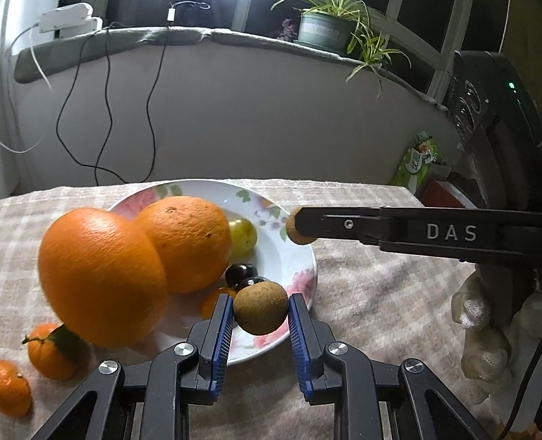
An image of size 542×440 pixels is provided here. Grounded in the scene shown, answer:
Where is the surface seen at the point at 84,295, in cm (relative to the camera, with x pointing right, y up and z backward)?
(-7.5, -2.9, -7.8)

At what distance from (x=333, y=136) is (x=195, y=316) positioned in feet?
2.07

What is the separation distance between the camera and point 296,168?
2.301 feet

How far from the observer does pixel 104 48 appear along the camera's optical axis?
32.1 cm

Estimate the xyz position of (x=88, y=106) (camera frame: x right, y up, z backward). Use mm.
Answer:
(-359, 235, -374)

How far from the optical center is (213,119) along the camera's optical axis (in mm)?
526

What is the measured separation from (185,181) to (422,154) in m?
0.81

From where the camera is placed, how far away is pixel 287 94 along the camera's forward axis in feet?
1.79

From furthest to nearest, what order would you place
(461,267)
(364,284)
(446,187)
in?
(446,187) → (461,267) → (364,284)

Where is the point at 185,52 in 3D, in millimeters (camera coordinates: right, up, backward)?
(-164, 335, -403)

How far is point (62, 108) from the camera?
1.143 feet

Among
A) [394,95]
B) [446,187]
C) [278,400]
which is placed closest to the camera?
[278,400]

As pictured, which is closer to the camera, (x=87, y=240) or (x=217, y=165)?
(x=87, y=240)

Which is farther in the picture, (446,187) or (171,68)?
(446,187)

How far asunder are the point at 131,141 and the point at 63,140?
16.3cm

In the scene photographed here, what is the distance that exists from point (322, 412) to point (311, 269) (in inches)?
4.15

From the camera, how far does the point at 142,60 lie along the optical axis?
0.37 m

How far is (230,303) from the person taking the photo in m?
0.11

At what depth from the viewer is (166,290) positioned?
116mm

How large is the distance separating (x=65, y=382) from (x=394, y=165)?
98.5 cm

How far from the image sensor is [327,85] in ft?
1.83

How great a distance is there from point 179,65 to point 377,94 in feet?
1.72

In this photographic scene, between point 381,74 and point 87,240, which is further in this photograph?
point 381,74
